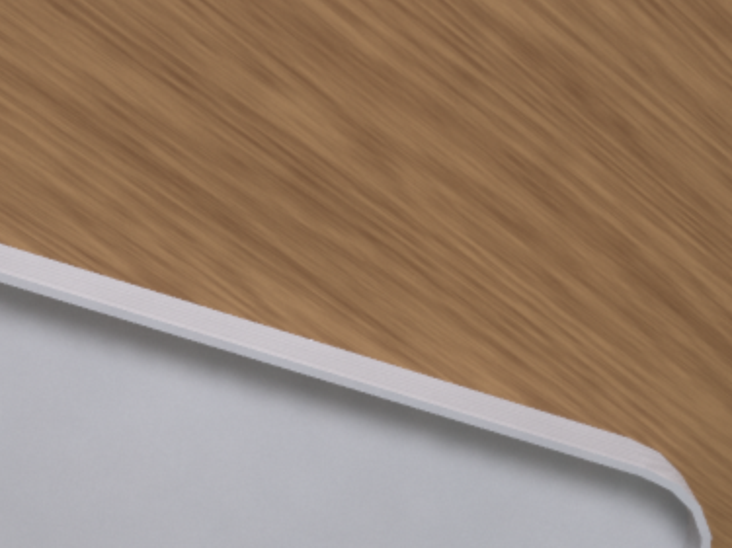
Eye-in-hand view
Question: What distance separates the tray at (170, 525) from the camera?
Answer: 206mm

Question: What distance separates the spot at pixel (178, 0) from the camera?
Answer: 161mm

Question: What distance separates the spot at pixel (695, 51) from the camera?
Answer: 171mm

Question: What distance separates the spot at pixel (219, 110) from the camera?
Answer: 170mm

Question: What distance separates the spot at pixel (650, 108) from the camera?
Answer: 175mm

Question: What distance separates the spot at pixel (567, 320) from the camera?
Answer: 193mm

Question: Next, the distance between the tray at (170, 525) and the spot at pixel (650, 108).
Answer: 134mm

